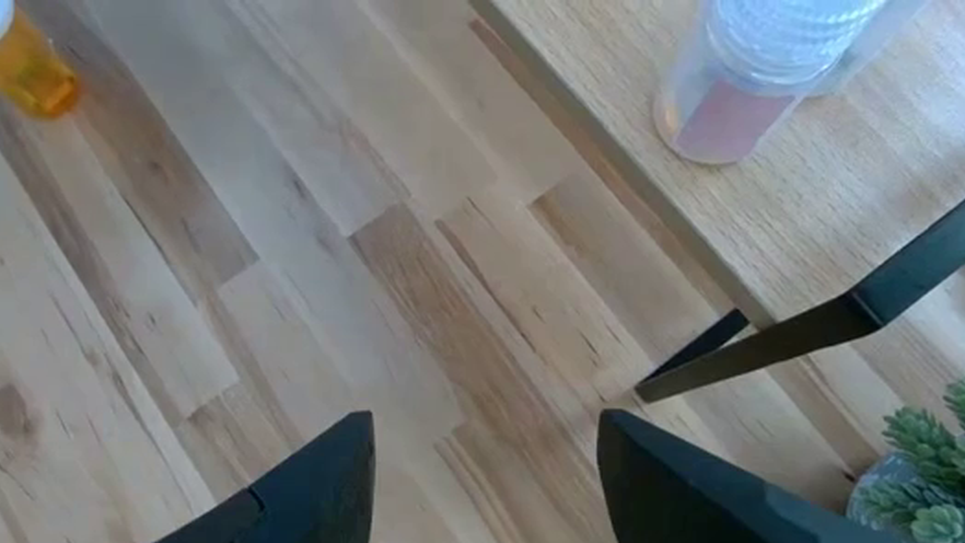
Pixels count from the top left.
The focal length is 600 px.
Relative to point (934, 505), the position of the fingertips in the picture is higher.
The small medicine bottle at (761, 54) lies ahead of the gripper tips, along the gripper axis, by 46 millimeters.
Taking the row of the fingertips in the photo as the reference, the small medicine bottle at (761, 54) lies above it.
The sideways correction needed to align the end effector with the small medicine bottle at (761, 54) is 59 millimeters right.
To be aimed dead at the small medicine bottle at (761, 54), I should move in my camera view up.
